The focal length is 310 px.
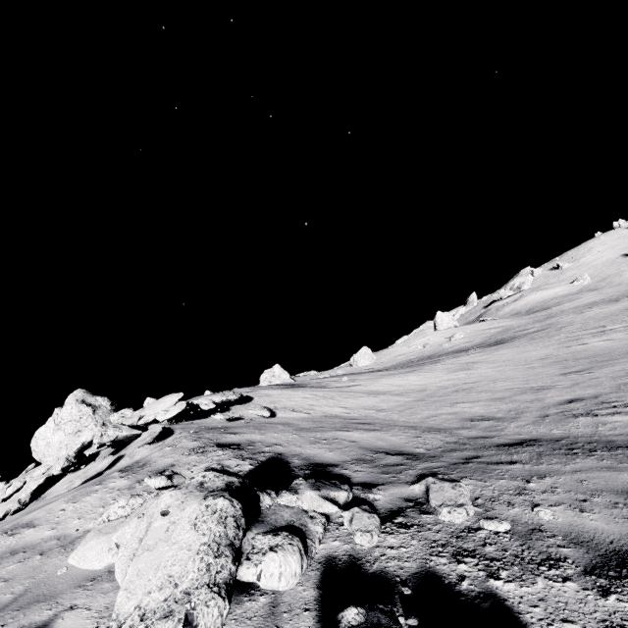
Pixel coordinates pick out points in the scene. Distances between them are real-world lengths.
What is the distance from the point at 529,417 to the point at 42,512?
11.4 metres

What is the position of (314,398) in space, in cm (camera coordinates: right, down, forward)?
(2, 384, 1420)

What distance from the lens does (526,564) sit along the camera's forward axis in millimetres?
2957

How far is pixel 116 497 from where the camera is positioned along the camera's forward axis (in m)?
5.80

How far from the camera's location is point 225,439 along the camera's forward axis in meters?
7.66

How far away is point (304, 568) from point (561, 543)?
8.66 feet

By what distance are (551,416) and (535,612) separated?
24.7 feet

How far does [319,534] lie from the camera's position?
3168mm

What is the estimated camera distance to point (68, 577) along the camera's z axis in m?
3.72

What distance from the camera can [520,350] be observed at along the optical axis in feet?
71.9

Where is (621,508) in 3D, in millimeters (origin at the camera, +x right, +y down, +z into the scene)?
(3532, 2237, 3605)

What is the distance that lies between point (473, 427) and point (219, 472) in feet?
25.3

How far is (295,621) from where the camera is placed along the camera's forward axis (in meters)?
2.65

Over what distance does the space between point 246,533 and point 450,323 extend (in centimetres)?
5030

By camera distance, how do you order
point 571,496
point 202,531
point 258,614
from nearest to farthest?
point 202,531 → point 258,614 → point 571,496

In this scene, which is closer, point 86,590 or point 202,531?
point 202,531

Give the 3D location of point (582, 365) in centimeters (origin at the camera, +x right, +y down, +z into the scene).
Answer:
(1172, 225, 1371)

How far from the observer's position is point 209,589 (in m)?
2.14

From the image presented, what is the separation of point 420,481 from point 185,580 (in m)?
3.67

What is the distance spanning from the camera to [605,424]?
7.11 m

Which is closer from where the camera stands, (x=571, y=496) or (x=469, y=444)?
(x=571, y=496)

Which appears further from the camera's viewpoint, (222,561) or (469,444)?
(469,444)

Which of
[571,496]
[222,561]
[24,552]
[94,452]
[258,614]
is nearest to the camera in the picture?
[222,561]
